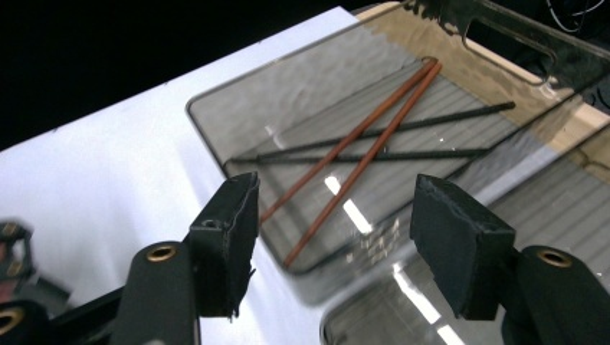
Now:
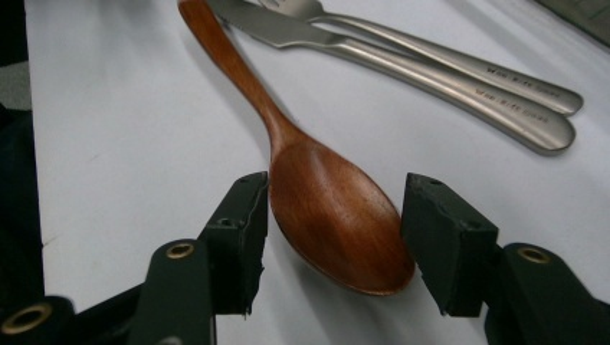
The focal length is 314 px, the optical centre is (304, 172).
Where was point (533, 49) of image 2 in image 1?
out of view
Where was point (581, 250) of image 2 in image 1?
out of view
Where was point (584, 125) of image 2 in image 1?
out of view
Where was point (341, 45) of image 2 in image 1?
out of view
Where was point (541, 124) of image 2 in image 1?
out of view
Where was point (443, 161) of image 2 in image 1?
out of view
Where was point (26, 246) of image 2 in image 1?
out of view
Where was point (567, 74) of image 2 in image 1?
out of view
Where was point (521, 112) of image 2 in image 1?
out of view
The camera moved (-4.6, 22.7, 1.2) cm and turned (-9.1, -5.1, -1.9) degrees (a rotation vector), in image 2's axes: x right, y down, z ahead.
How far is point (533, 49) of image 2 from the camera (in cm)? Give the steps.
Same point in image 1: out of view, so can't triangulate
Depth ~ 14.2 cm
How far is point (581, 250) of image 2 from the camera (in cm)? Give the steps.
Same point in image 1: out of view, so can't triangulate
Depth ~ 10.3 cm
